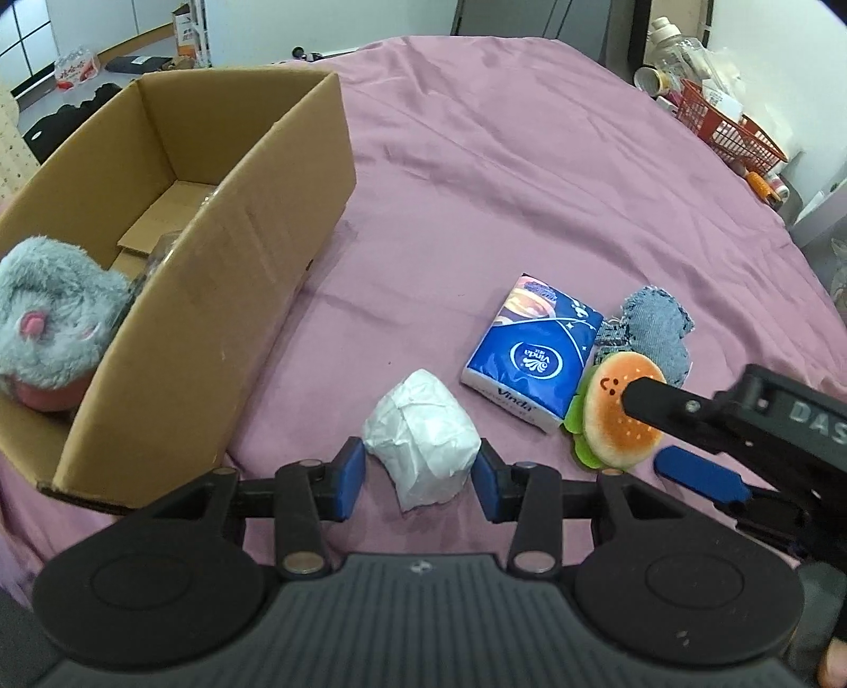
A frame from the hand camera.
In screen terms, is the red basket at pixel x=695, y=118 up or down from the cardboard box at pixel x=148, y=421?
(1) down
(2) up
2
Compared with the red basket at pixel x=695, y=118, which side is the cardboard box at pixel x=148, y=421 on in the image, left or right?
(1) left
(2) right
1
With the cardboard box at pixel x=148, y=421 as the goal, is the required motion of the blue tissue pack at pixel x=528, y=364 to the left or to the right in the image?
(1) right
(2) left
2
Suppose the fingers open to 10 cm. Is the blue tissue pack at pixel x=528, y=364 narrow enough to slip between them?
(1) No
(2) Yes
2
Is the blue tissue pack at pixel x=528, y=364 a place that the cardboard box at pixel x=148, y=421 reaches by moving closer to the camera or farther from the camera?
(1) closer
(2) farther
2
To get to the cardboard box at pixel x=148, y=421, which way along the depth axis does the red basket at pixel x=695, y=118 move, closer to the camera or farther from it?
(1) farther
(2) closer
2
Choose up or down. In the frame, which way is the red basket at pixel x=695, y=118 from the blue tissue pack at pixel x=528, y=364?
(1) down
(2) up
2
